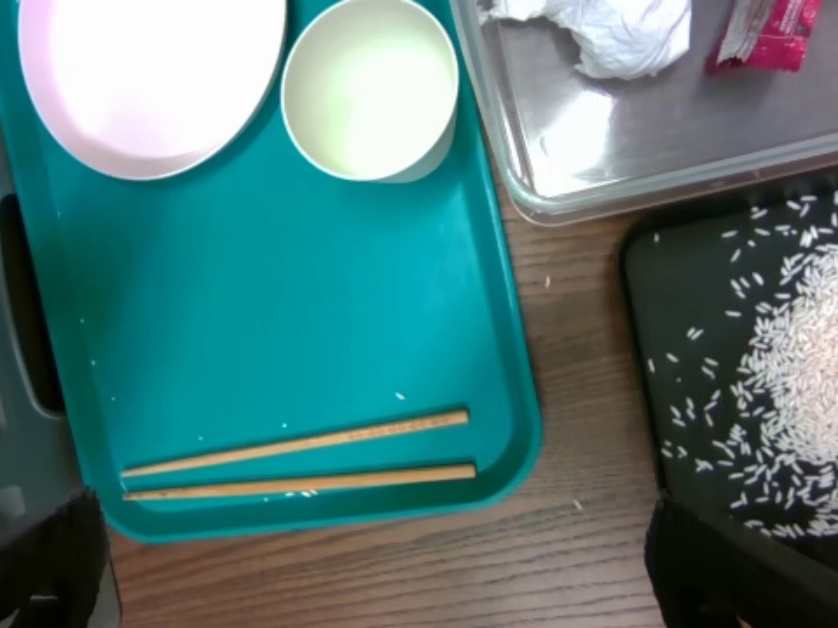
Question: How far does the hand have to reach forward to get level with the white cup? Tell me briefly.
Answer: Roughly 7.4 in.

Question: In your own frame, how far and which ways do you need to move to touch the red wrapper? Answer in a sentence.
Answer: You'd move 6.2 in to the right, 3.0 in up and 7.2 in forward.

Question: In the tool frame, what is the left/right and up/down move toward the white cup? Answer in a sentence.
Answer: Slide 0.1 in to the left and 2.5 in up.

